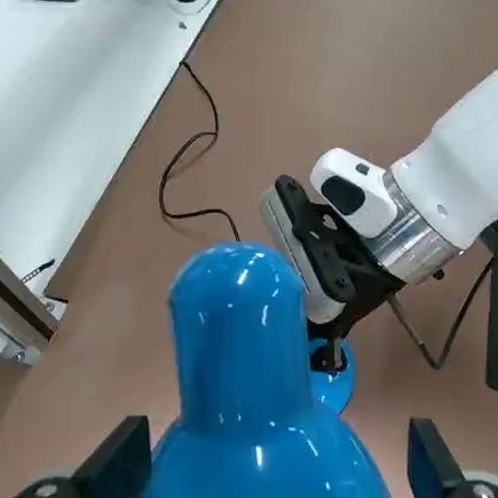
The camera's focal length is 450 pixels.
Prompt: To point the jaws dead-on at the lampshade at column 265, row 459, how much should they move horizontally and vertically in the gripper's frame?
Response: Correction is 0.5 cm left and 0.6 cm down.

